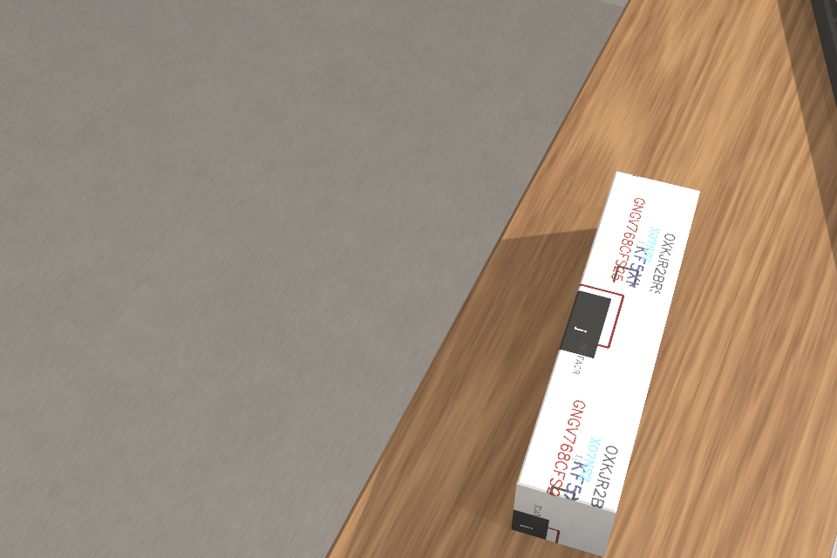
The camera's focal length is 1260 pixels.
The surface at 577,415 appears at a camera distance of 52 cm.
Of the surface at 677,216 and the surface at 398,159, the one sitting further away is the surface at 398,159.
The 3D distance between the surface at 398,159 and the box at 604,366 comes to 139 cm.
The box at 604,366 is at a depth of 53 cm.
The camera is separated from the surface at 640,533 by 54 cm.
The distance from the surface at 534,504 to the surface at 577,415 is 4 cm.
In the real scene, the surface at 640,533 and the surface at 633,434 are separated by 5 cm, point to point.
